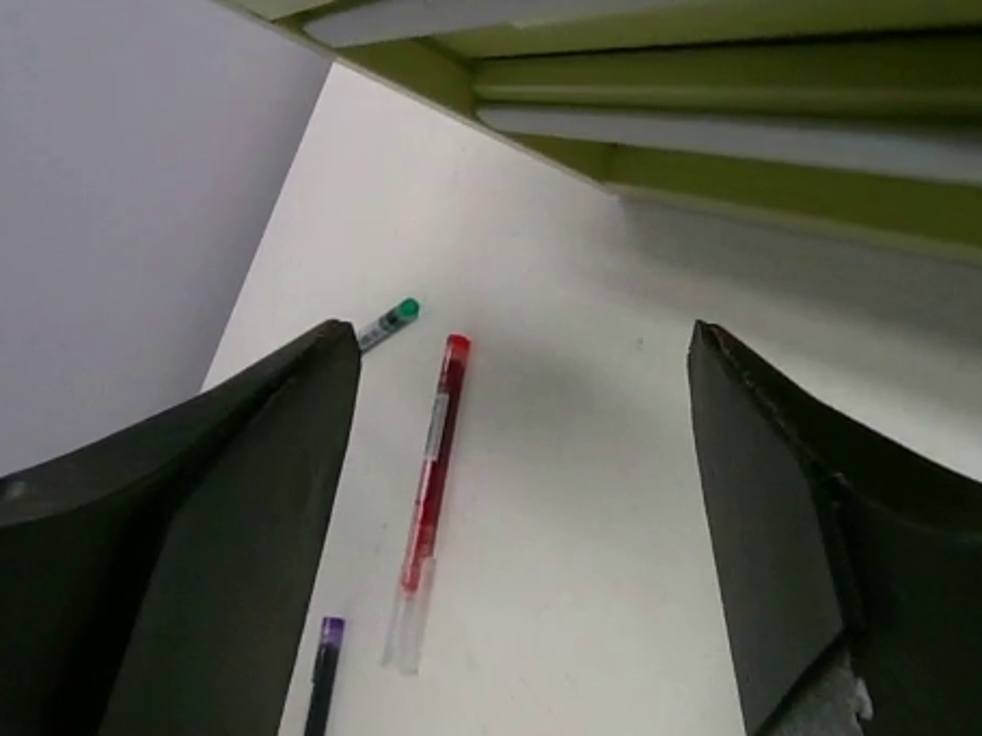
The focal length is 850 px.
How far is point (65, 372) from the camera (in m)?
0.772
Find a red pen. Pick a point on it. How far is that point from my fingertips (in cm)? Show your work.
Where the fingertips would meet: pixel (521, 344), depth ~ 14.9 cm
Red pen: pixel (419, 560), depth ~ 35.4 cm
Ahead = object depth - fingertip depth = 35.4 - 14.9 = 20.5 cm
Right of the fingertips ~ -5.2 cm
Down from the fingertips ~ 11.4 cm
Total distance = sqrt(ahead**2 + right**2 + down**2) = sqrt(20.5**2 + (-5.2)**2 + 11.4**2) = 24.0 cm
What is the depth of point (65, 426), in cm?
78.0
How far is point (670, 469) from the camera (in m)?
0.264
